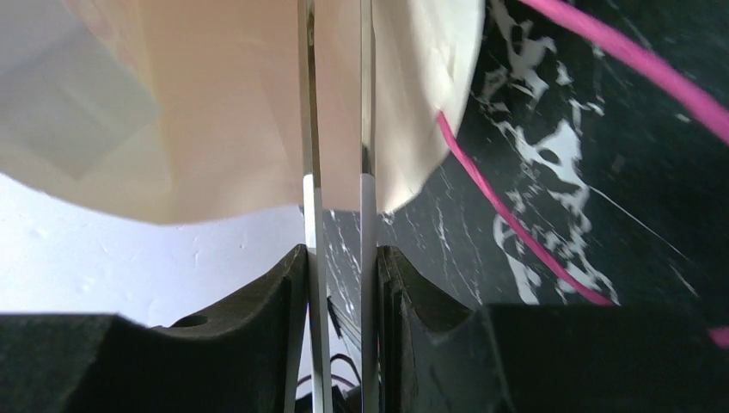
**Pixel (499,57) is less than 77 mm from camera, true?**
Nope.

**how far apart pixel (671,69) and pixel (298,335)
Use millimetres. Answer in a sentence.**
My estimate is 129 mm.

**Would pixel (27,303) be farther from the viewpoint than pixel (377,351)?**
Yep.

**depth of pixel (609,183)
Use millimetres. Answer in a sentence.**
It's roughly 118 mm from the lens.

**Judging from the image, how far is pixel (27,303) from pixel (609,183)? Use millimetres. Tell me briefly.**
Somewhere around 814 mm.

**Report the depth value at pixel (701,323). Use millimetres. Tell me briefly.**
Roughly 107 mm from the viewpoint.

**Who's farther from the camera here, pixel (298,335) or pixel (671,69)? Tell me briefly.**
Probably pixel (298,335).

